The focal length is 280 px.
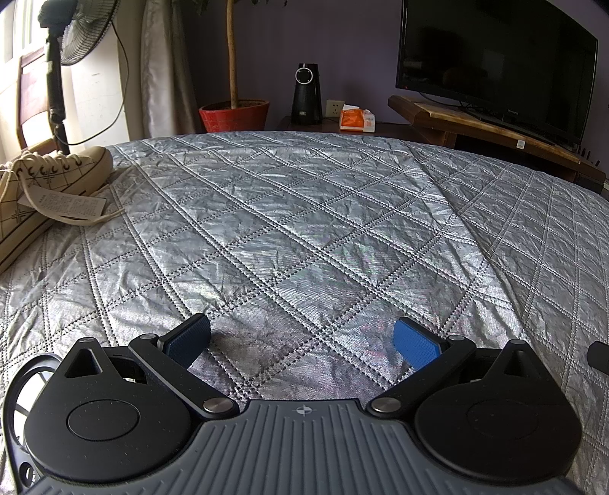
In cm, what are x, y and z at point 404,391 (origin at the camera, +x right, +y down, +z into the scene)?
(2.6, 3.5, 6.6)

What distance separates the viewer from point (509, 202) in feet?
1.004

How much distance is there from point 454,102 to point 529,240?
3.704 ft

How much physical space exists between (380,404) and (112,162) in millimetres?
444

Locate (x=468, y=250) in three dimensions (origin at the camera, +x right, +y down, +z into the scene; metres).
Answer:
(0.139, -0.005, 0.213)

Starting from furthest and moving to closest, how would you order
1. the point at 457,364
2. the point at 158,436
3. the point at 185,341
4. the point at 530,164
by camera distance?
the point at 530,164, the point at 185,341, the point at 457,364, the point at 158,436

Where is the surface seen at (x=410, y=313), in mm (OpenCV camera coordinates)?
(66, 35, 167)

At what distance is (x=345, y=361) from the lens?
14.1 centimetres

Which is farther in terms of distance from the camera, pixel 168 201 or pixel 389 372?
pixel 168 201

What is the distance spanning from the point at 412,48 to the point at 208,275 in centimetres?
105.7

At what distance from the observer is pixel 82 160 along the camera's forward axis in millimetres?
283

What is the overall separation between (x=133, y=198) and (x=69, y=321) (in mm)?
179

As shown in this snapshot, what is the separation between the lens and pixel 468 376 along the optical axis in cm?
8.6

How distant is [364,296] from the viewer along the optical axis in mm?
178

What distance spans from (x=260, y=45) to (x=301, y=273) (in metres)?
1.275

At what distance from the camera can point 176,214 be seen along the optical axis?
25.1cm

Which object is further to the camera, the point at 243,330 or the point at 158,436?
the point at 243,330

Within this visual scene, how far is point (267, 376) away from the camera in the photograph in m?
0.134

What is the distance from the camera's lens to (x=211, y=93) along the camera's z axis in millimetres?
1090

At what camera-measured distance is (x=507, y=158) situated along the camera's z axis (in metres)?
0.864

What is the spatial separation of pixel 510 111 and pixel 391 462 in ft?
4.425

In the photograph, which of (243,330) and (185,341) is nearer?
(185,341)

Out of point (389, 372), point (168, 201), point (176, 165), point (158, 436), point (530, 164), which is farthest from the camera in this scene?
point (530, 164)
